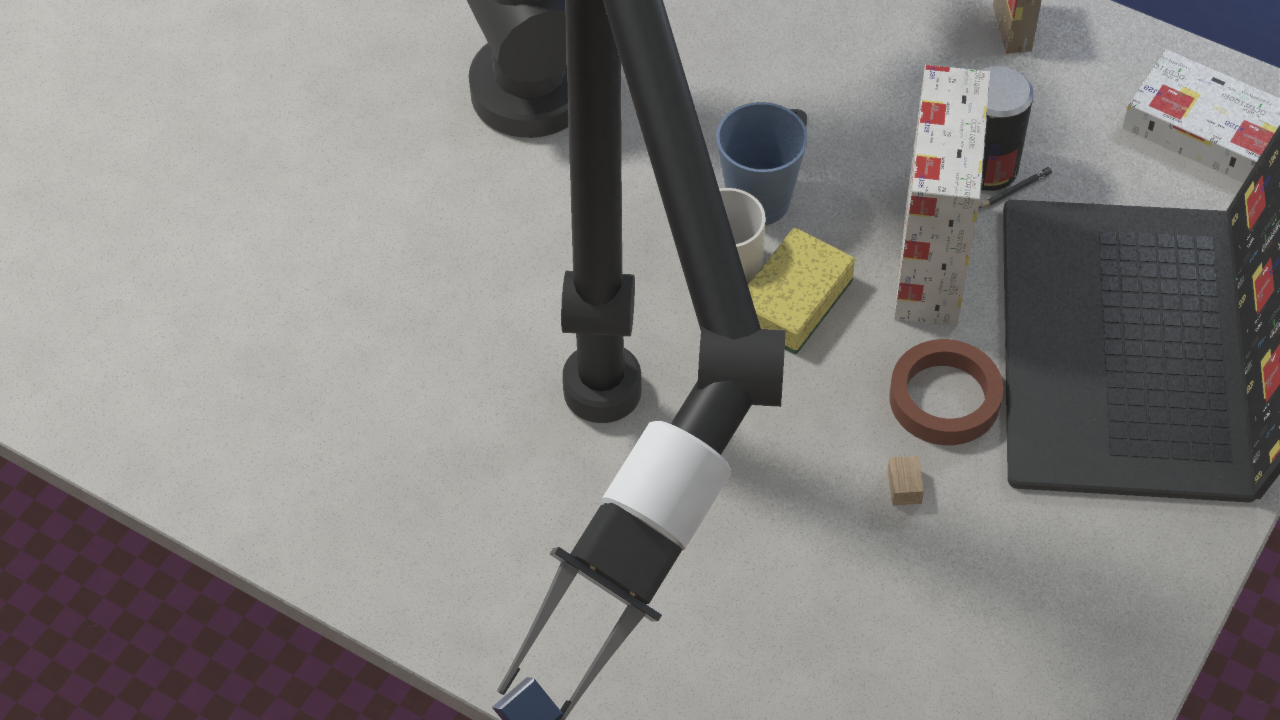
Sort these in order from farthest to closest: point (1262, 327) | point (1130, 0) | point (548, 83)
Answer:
point (1130, 0)
point (548, 83)
point (1262, 327)

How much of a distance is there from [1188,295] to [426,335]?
741mm

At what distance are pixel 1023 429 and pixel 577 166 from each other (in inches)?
20.29

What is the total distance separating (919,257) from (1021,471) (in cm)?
22.0

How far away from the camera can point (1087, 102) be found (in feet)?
7.68

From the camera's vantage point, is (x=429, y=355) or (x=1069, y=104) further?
(x=1069, y=104)

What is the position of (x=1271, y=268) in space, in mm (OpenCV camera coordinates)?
(588, -85, 2095)

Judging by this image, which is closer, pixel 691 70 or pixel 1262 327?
pixel 1262 327

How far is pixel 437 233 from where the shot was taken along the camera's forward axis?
2254mm

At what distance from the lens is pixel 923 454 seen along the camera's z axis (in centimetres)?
209.8

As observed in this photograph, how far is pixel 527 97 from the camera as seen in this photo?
230.8 centimetres

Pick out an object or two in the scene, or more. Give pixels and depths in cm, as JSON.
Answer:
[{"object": "cube", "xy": [527, 703], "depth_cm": 157.2}, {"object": "block", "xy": [905, 480], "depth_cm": 205.7}]

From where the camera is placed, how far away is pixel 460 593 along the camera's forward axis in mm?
2021

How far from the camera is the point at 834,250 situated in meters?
2.19

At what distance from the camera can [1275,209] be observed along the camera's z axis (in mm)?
2109

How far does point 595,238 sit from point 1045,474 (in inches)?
18.94

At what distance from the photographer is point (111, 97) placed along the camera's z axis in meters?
2.36

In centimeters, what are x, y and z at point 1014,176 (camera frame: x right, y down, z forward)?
(37.8, -18.5, 227.1)
